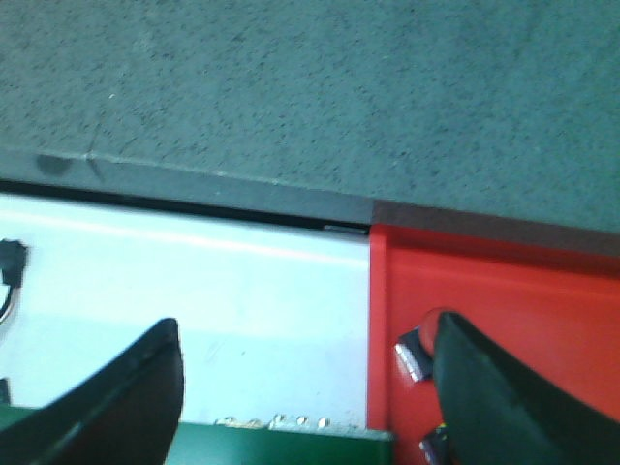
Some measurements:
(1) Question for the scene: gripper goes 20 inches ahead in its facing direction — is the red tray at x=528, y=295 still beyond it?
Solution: no
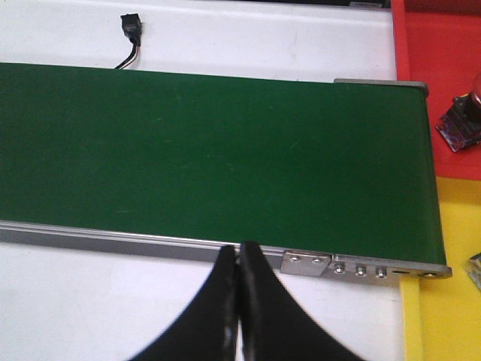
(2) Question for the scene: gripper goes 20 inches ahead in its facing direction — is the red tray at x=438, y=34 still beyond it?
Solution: no
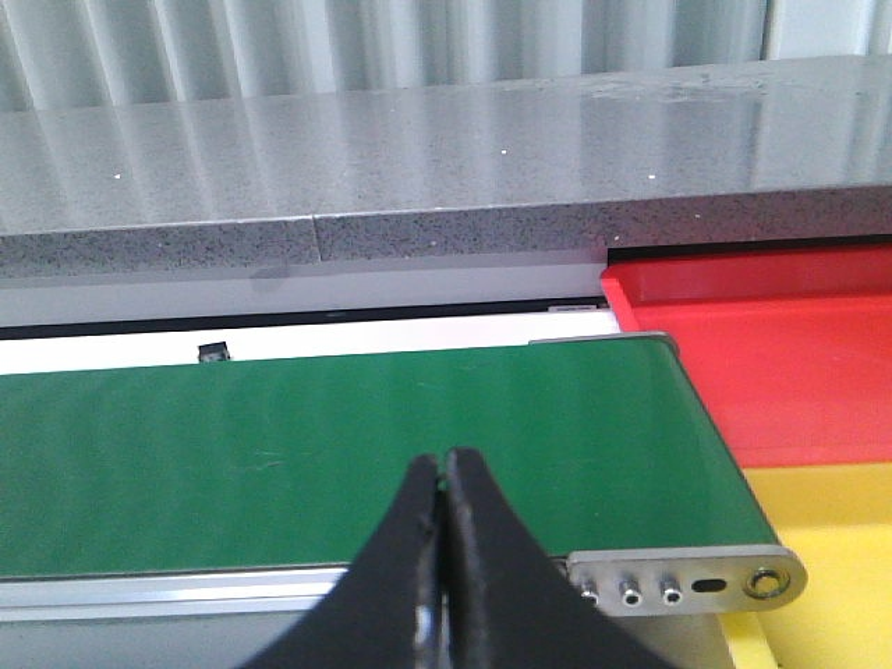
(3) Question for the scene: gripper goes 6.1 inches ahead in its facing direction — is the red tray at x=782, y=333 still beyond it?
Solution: yes
